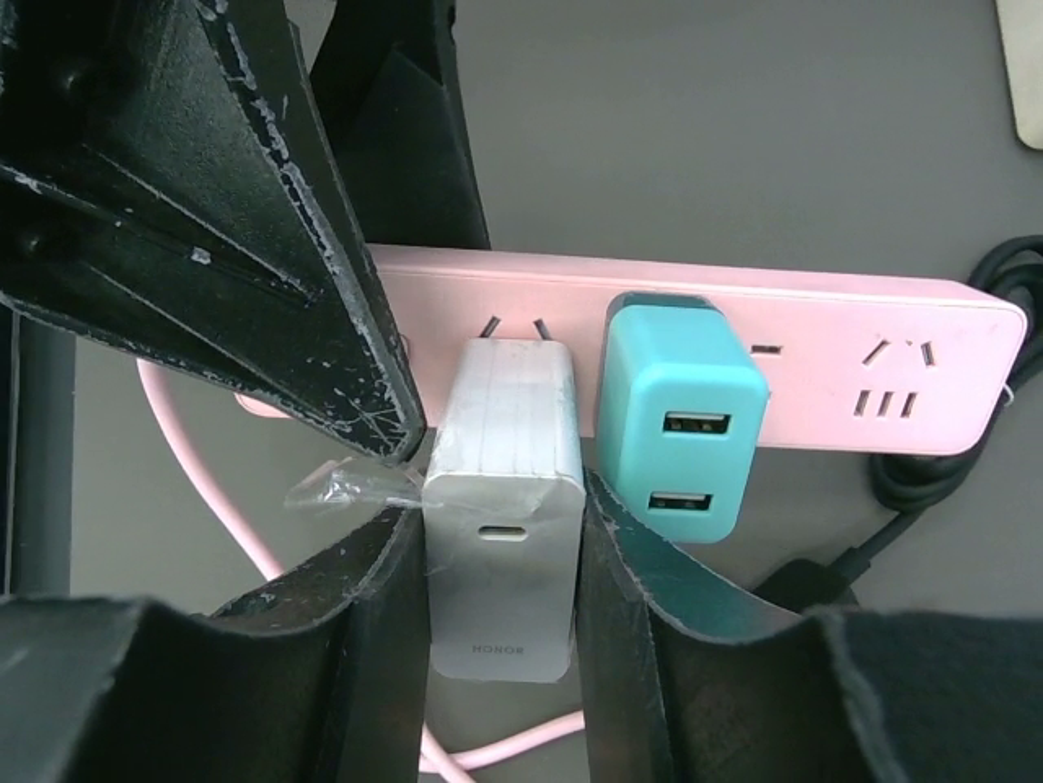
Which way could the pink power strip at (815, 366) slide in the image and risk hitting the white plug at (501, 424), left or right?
Left.
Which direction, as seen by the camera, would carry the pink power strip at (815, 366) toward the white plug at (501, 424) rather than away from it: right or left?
Left.
